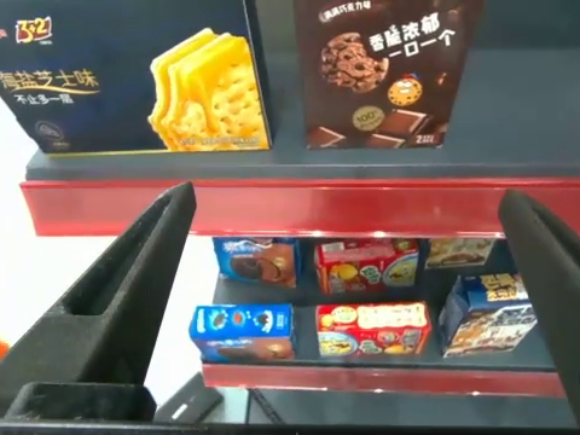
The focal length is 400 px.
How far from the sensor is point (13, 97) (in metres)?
0.238

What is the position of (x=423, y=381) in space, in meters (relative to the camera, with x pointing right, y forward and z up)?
(0.181, 0.518, -0.220)

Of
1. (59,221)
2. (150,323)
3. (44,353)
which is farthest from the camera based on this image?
(59,221)

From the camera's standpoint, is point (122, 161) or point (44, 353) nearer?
point (44, 353)

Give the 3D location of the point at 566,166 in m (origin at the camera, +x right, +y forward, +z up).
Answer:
(0.166, 0.226, 0.031)

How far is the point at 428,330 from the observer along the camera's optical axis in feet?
1.581

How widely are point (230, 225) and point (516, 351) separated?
45.2cm

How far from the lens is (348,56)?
0.203 metres

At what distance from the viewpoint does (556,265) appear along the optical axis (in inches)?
3.52

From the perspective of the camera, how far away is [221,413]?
0.898 m

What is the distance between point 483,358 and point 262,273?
328mm

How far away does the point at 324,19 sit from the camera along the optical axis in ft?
0.622

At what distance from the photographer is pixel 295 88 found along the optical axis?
287 millimetres

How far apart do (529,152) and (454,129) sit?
47 mm

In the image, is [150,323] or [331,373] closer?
[150,323]

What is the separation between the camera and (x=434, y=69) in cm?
20.4

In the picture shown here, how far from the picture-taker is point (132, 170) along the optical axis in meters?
0.257

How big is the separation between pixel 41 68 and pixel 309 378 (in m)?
0.471

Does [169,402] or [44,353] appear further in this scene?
[169,402]

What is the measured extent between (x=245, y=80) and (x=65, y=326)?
0.175 metres

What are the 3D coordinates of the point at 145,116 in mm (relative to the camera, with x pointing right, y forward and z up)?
(-86, 244, 61)

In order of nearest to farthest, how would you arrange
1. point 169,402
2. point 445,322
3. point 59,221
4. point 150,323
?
1. point 150,323
2. point 59,221
3. point 445,322
4. point 169,402

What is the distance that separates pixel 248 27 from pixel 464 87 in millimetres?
167
